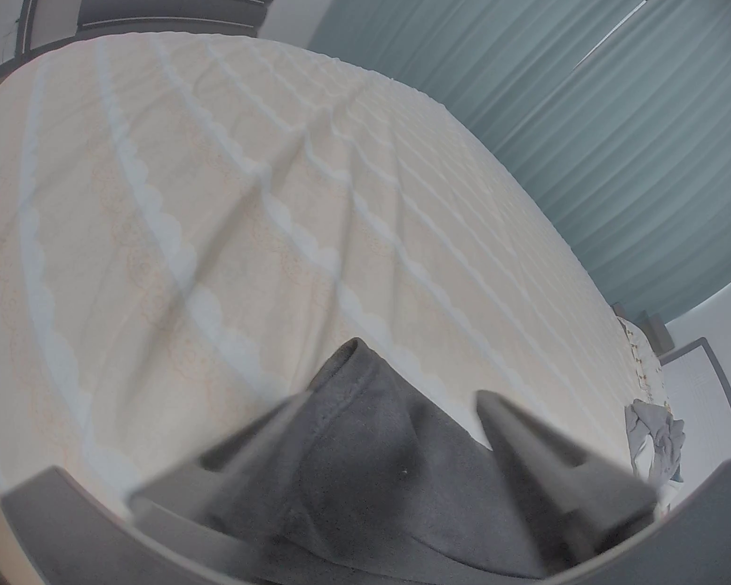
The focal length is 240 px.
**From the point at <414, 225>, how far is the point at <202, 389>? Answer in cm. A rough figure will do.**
~22 centimeters

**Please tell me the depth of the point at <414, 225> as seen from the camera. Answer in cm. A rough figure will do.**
~24 centimeters

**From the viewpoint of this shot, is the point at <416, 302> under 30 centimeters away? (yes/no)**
Yes

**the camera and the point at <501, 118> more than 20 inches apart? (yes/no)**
Yes

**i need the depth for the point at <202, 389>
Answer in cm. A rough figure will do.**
~9 centimeters

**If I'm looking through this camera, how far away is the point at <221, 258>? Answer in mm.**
~125 millimeters

